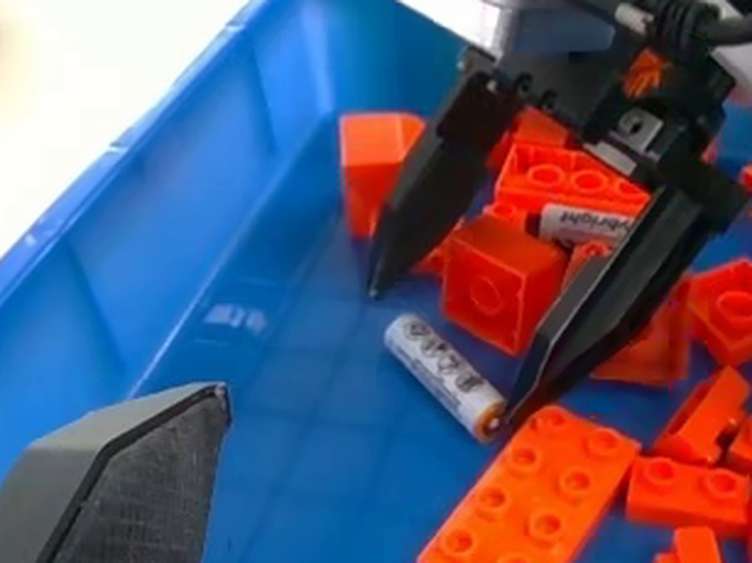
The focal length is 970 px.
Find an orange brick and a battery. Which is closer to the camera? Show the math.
Orange brick: pixel (503, 554), depth ≈ 22.1 cm
Battery: pixel (427, 353), depth ≈ 26.8 cm
Compare the depths: 22.1 < 26.8
Closer: orange brick
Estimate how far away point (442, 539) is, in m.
0.22
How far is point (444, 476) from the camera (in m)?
0.25
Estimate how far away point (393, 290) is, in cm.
30.2
